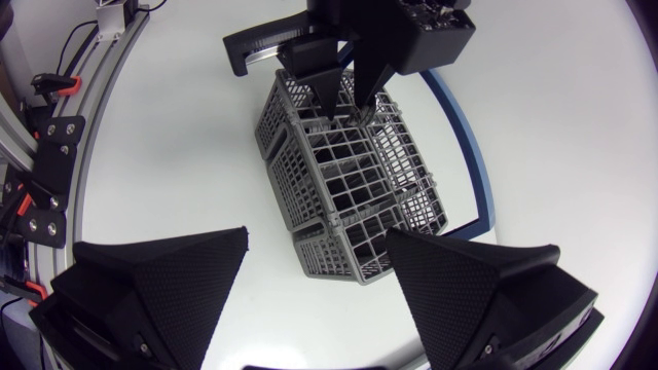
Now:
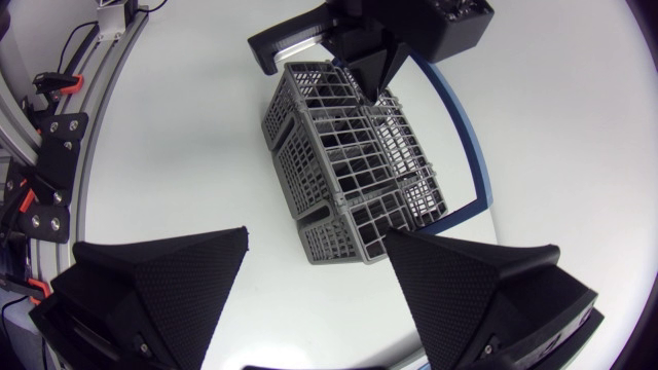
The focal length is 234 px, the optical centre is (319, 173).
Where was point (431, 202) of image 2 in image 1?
[430, 214]
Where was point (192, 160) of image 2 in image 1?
[187, 165]
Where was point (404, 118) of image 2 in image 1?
[404, 125]
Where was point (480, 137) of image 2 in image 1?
[482, 143]
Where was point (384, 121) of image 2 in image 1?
[382, 129]
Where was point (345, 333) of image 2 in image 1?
[340, 342]
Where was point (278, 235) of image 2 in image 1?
[273, 244]
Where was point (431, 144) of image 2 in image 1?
[431, 152]
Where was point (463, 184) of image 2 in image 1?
[463, 191]
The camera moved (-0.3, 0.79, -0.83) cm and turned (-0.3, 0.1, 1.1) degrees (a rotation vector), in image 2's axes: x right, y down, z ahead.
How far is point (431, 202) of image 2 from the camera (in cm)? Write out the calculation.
Match in image 1: (430, 214)
Lens distortion: too large to triangulate
Depth: about 25.7 cm
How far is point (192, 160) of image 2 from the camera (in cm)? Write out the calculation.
Match in image 1: (187, 165)
Lens distortion: too large to triangulate
Depth: about 26.3 cm
